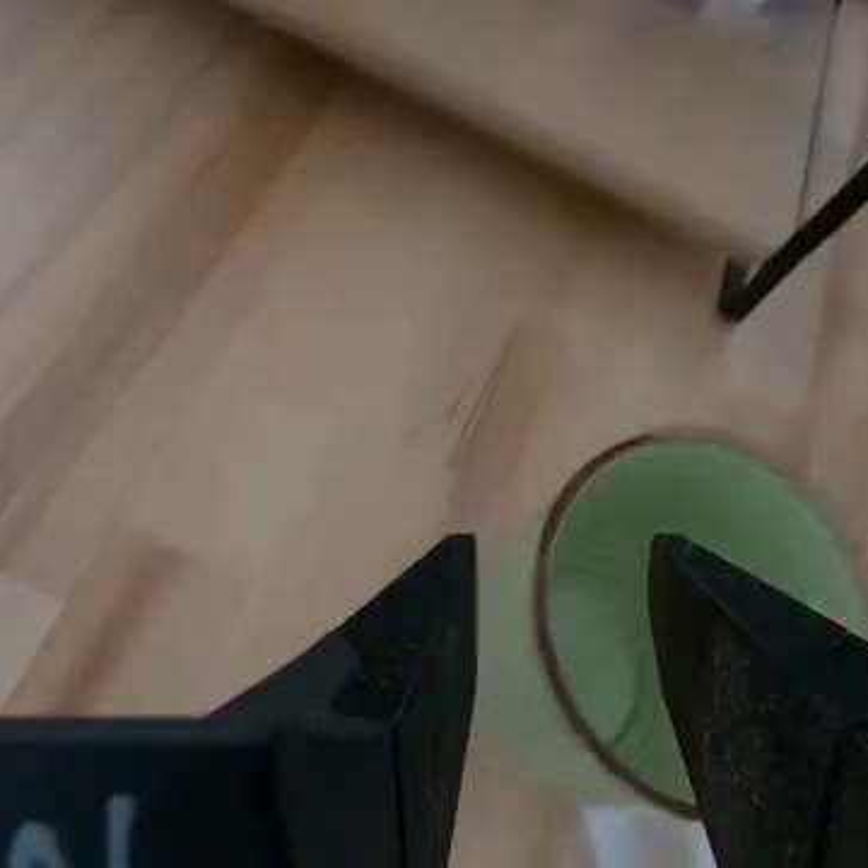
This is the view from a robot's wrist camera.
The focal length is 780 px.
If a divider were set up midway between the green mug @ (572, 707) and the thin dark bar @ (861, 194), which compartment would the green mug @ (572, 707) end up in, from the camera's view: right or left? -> left
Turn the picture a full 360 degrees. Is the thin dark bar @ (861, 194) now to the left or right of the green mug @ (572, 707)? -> right
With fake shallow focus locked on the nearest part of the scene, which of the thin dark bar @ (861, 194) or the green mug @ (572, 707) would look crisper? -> the green mug
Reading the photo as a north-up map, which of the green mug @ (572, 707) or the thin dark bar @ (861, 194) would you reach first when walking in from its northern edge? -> the thin dark bar
